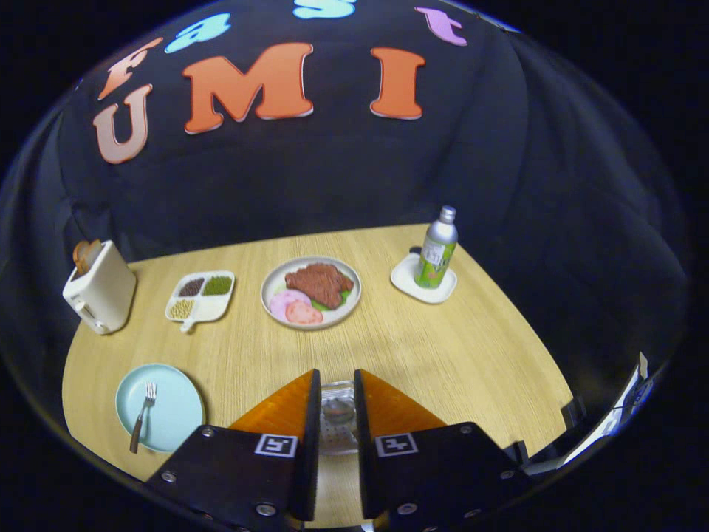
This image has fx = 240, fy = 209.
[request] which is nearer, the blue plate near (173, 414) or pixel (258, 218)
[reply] The blue plate near (173, 414)
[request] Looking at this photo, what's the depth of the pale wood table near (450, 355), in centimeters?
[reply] Approx. 36.3 centimeters
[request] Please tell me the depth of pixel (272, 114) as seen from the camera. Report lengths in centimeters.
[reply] Approx. 45.7 centimeters
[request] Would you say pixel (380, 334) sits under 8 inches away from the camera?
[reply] Nope
